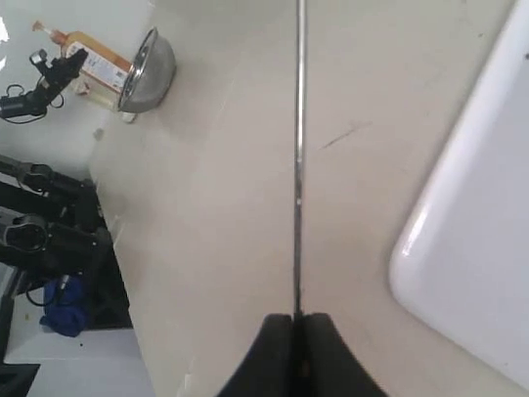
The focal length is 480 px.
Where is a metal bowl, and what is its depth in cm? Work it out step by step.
Pixel: (150, 78)
Endpoints: (136, 112), (165, 39)
Size in pixels = √((165 − 136)² + (112 − 39)²) = 79 px
True size ≈ 19.8 cm
Depth = focal length × true size ÷ size in pixels = 480 × 19.8 ÷ 79 = 120.3 cm
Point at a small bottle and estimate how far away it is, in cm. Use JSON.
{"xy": [106, 64], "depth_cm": 147.6}
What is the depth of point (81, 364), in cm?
126.3
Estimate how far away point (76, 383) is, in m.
1.266
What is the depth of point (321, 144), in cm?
46.5
